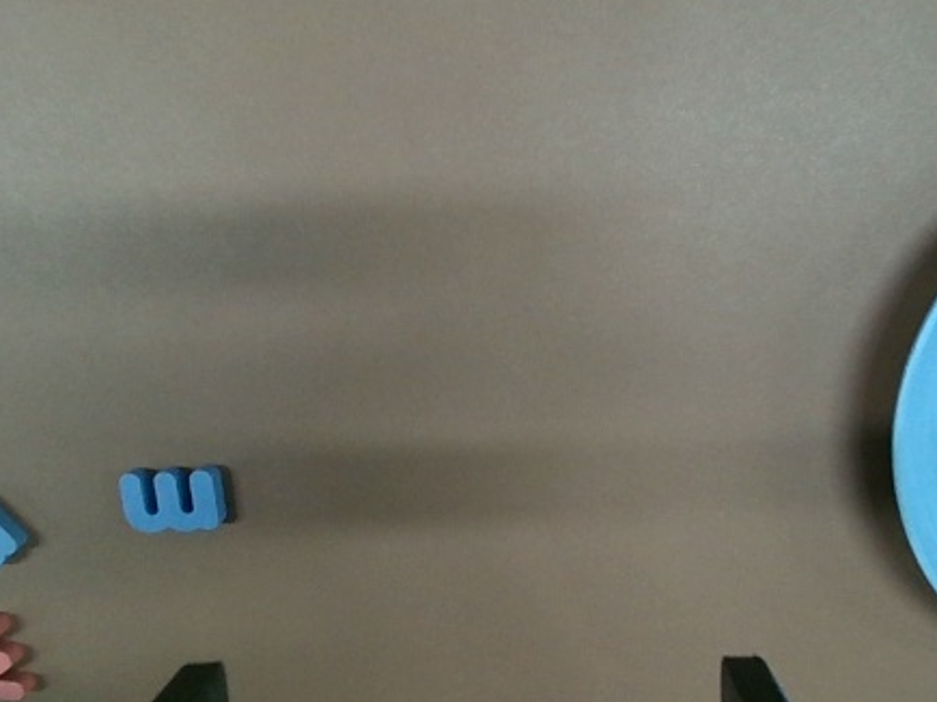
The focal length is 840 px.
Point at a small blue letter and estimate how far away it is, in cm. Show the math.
Position in the image: (175, 498)
Edge pixels: (122, 503), (225, 497)
Apparent size = sqrt((225 - 122)**2 + (503 - 497)**2) = 103 px
Actual size ~ 4.0 cm
Distance = focal length * actual size / apparent size = 840 * 4.0 / 103 = 32.6 cm
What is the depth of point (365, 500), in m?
0.318
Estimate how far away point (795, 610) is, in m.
0.323
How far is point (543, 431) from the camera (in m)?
0.310
